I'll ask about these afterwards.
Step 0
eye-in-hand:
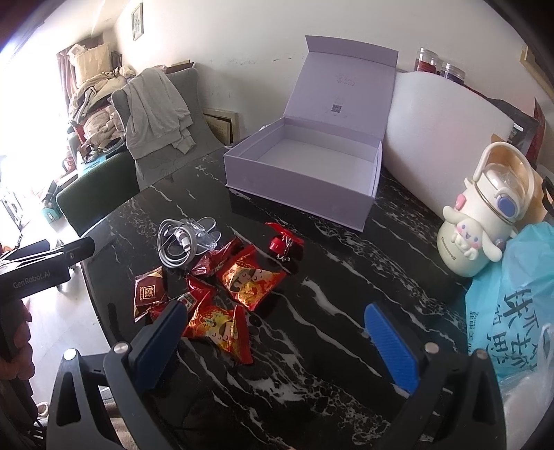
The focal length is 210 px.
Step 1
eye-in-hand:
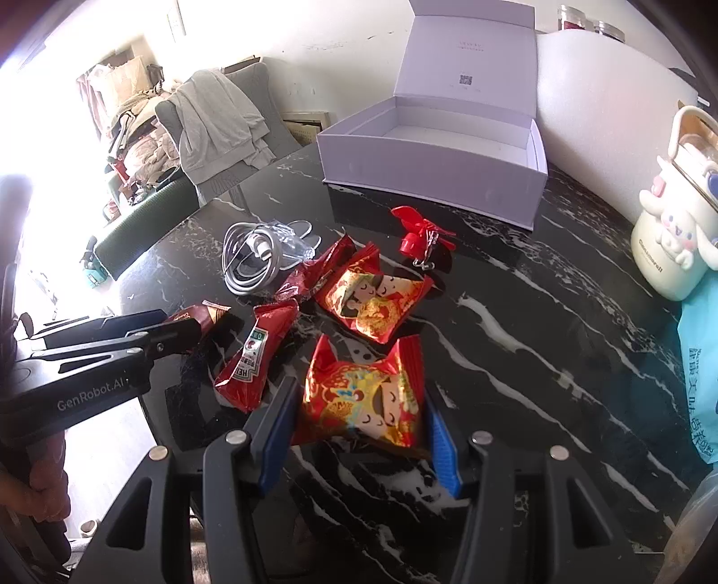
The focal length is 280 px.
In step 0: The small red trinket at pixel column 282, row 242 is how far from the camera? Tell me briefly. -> It's 24.6 centimeters away.
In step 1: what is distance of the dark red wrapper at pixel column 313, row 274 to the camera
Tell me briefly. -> Somewhere near 19.1 centimeters.
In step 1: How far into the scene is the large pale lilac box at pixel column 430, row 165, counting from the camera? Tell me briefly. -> It's roughly 22.0 centimeters from the lens.
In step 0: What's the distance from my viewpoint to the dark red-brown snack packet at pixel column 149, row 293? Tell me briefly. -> Depth: 20.6 centimeters.
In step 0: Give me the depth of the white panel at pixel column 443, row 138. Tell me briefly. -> Roughly 25.7 centimeters.
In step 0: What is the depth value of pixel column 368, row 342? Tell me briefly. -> Roughly 18.9 centimeters.
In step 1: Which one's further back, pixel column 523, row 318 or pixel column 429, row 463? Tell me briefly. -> Pixel column 523, row 318, I'd say.
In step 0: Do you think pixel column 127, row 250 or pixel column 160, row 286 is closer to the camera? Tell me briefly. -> That would be pixel column 160, row 286.
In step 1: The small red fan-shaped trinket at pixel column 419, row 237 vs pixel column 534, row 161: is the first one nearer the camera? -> Yes.
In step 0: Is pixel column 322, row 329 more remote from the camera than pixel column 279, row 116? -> No.
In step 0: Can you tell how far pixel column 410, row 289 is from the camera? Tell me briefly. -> 22.8 centimeters.
